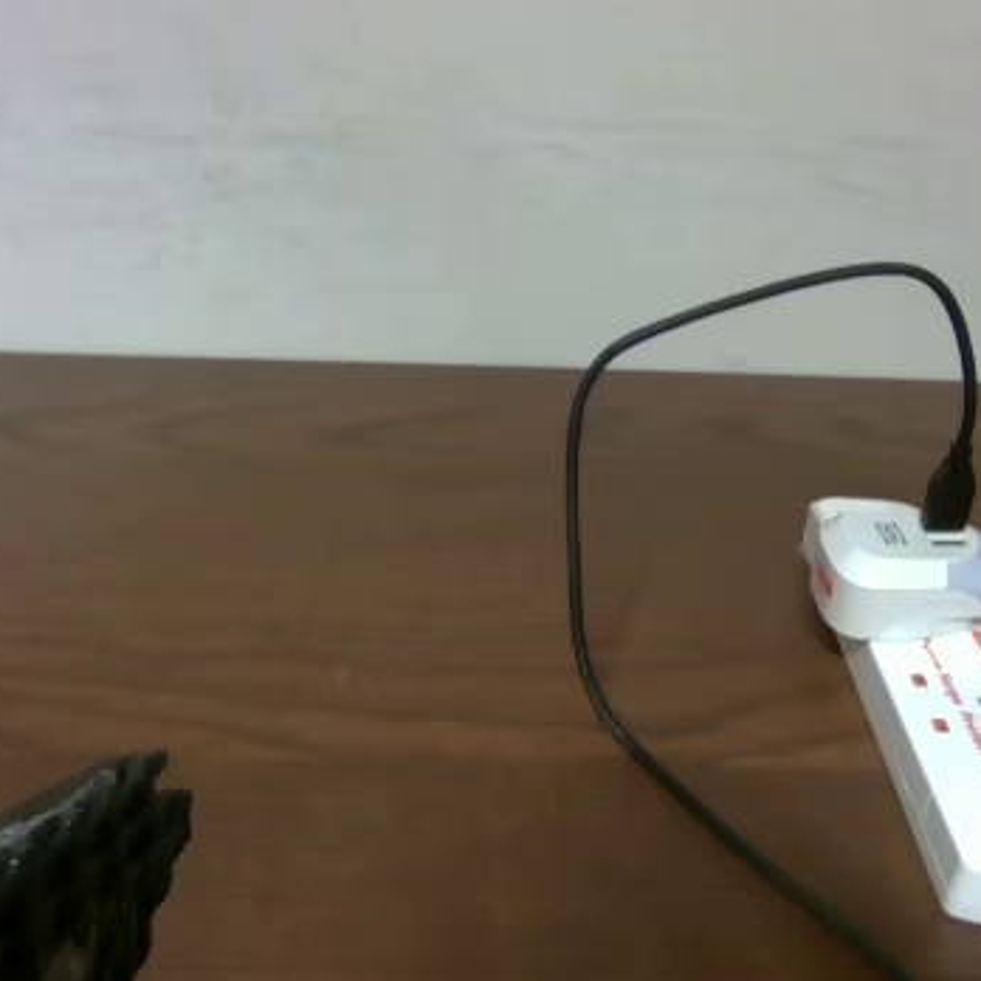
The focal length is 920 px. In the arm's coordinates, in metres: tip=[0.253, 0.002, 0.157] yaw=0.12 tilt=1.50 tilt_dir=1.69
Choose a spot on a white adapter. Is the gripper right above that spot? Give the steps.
White adapter: pixel (979, 737)
Spot straight below the gripper: below the picture
Error right in the picture ~ 0.123 m
Error up in the picture ~ 0.156 m
Picture right, in the arm's axes = (cos(yaw), sin(yaw)) = (cos(0.12), sin(0.12)) = (0.993, 0.120)
Picture up, in the arm's axes = (-sin(yaw), cos(yaw)) = (-0.120, 0.993)
Move = error right * picture right + error up * picture up = 0.123 * (0.993, 0.120) + 0.156 * (-0.120, 0.993) = (0.103, 0.170) m
Goal = tip + move = (0.253, 0.002) + (0.103, 0.170) = (0.356, 0.172) m
Length of the move = sqrt(0.103**2 + 0.170**2) = 0.199 m
Lined up (within 0.02 m)? 0.199 >= 0.02, so no
